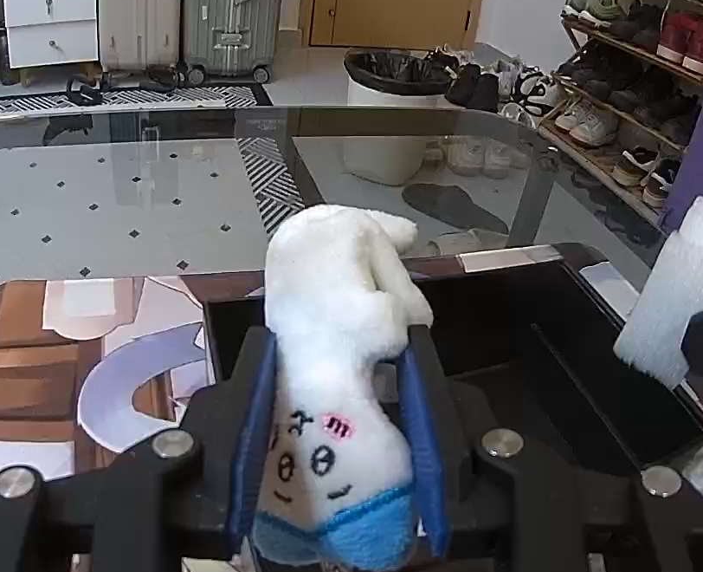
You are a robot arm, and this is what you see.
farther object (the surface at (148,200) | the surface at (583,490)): the surface at (148,200)
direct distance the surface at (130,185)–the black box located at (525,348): 319 millimeters
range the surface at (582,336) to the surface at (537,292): 32 millimeters
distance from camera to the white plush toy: 112 millimeters
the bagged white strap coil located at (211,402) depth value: bagged white strap coil not found
